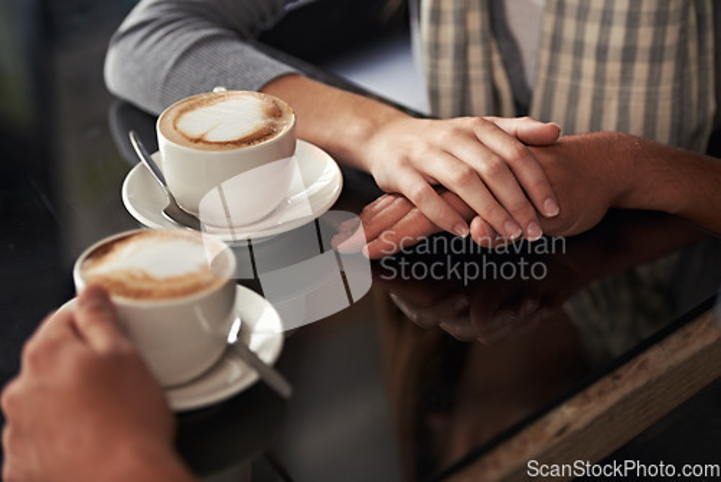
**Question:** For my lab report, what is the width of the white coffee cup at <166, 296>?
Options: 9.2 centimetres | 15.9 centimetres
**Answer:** 9.2 centimetres

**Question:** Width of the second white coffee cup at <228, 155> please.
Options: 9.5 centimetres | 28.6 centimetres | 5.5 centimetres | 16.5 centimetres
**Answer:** 9.5 centimetres

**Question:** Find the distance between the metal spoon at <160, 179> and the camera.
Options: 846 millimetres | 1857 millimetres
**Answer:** 846 millimetres

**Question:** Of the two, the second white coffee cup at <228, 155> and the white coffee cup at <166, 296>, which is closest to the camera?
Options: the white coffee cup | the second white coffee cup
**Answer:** the white coffee cup

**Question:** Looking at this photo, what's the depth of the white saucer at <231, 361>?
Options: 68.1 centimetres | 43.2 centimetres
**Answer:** 68.1 centimetres

